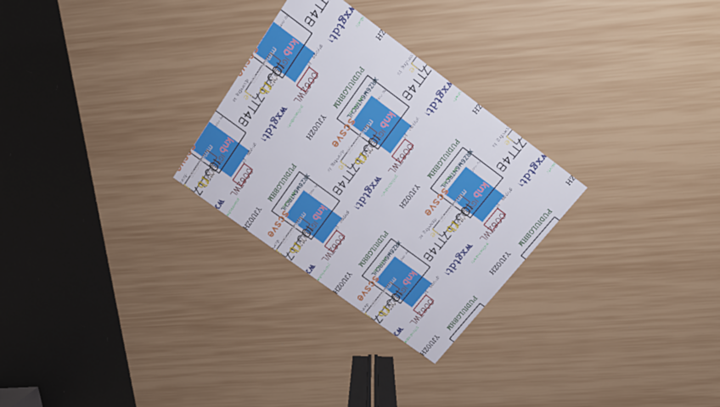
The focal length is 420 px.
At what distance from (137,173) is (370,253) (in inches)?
8.79

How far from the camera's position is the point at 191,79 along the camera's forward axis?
366mm

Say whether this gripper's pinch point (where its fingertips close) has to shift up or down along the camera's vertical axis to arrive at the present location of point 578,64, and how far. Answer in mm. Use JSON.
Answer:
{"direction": "up", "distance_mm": 162}

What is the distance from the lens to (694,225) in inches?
14.36

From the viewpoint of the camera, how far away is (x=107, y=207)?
0.391 m

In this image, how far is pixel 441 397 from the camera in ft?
1.336

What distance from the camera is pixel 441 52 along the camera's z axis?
1.150ft

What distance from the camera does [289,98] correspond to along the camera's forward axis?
0.364 m

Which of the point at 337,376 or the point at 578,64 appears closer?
the point at 578,64

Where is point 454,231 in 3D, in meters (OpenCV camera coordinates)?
(0.084, 0.025, 0.377)

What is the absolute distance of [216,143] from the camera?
1.228ft

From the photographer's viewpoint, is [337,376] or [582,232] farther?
[337,376]

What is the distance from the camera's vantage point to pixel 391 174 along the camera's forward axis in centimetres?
37.1

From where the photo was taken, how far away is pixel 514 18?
0.343 metres

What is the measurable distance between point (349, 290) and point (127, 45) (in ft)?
0.947

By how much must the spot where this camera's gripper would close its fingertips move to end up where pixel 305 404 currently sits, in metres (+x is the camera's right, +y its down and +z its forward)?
(-0.057, 0.150, 0.310)

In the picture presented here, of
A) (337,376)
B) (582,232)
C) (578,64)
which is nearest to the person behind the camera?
(578,64)

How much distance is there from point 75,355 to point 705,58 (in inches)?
63.22

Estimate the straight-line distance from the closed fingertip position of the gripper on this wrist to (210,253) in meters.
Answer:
0.320

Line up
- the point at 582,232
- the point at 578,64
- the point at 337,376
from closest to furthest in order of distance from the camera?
the point at 578,64
the point at 582,232
the point at 337,376

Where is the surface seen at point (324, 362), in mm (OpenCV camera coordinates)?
(-34, 153, 407)

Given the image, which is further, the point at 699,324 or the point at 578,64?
the point at 699,324

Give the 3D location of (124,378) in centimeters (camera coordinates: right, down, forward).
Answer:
(-72.4, 53.9, 130.3)

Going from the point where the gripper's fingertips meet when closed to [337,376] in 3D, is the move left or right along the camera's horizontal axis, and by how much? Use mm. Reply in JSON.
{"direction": "left", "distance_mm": 25}

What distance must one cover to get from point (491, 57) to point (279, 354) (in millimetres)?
329

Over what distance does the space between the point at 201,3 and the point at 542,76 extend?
28.9 centimetres

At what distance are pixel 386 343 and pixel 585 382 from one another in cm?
18.9
